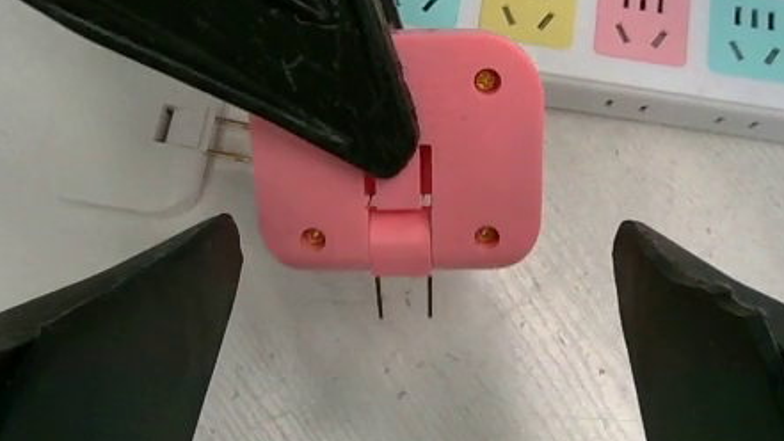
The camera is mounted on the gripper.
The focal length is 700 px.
toward the power strip, the camera-relative depth direction for the pink plug: farther
The horizontal direction the power strip must move in the image to reach the pink plug is left.
The vertical direction in the picture that takes the pink plug to the power strip is up.
